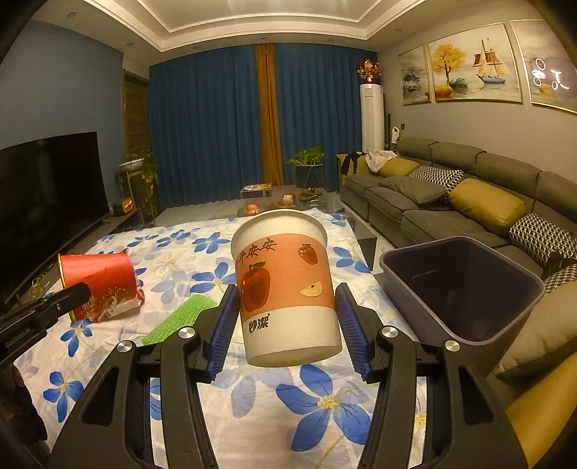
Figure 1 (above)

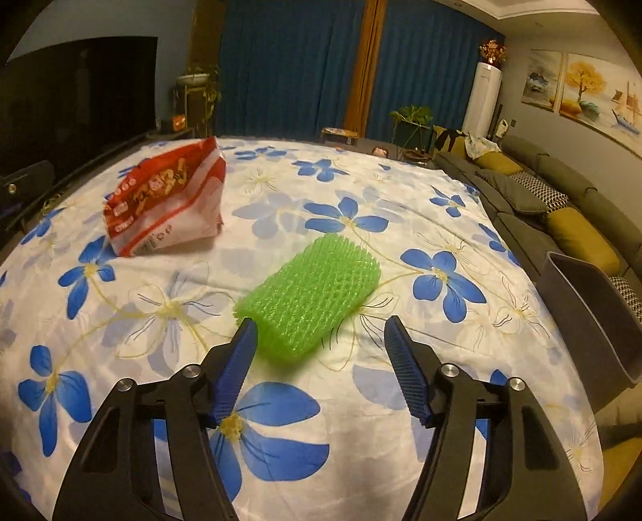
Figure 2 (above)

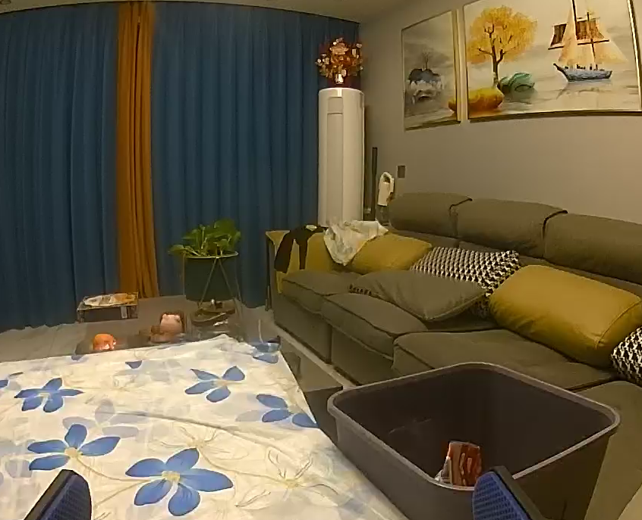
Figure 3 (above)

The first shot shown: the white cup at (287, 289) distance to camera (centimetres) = 10.7
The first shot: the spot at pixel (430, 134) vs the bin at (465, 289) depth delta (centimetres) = 173.1
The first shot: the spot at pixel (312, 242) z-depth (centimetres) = 13.0
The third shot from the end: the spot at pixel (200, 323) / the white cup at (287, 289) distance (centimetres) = 4.5
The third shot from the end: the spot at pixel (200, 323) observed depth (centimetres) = 8.5
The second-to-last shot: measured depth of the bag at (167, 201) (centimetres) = 20.6
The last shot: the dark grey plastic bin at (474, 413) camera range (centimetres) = 54.4
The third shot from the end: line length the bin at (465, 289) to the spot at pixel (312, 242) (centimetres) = 42.1
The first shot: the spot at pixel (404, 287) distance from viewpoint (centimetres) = 25.0
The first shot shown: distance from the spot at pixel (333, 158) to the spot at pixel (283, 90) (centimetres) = 130.1
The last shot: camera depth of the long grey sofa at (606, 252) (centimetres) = 169.2
